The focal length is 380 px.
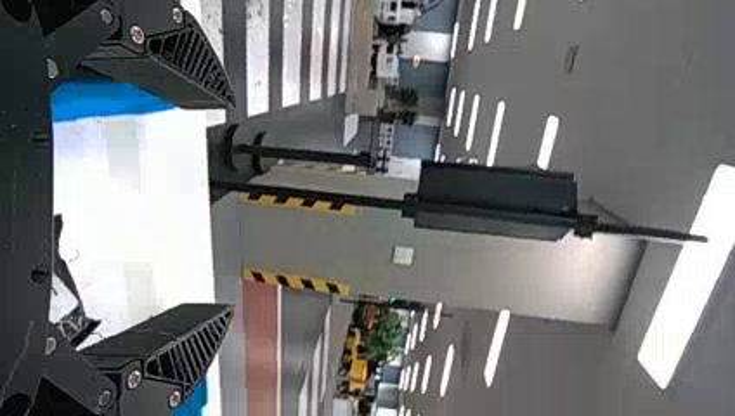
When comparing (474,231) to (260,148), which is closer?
(474,231)

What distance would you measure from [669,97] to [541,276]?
1.388 m

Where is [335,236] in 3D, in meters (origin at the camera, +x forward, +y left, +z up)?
(2.579, 0.223, -0.206)

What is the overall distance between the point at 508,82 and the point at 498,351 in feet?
13.831

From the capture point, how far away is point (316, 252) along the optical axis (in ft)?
8.593

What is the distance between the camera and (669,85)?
236.7 cm

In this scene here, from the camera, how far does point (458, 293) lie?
2.611m

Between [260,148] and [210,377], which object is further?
[260,148]

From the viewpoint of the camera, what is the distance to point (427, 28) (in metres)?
12.412

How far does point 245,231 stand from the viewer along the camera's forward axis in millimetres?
2621

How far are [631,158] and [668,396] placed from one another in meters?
1.534

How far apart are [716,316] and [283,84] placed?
3182 millimetres

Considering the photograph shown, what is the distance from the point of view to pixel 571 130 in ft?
12.106

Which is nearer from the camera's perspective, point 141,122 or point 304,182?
point 141,122

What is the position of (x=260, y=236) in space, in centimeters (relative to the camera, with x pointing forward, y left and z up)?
(262.2, 74.8, -21.0)

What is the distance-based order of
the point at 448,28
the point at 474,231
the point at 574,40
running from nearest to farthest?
the point at 474,231 → the point at 574,40 → the point at 448,28

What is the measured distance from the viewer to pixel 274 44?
286.5 centimetres

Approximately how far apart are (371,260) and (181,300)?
2065mm

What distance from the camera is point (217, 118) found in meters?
2.142

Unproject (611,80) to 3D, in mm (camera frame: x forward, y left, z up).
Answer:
(3078, -2013, 1046)

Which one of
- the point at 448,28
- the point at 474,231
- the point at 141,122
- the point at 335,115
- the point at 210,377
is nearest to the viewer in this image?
the point at 141,122

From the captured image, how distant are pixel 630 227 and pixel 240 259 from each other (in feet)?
7.629

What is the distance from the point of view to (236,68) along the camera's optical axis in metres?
2.297
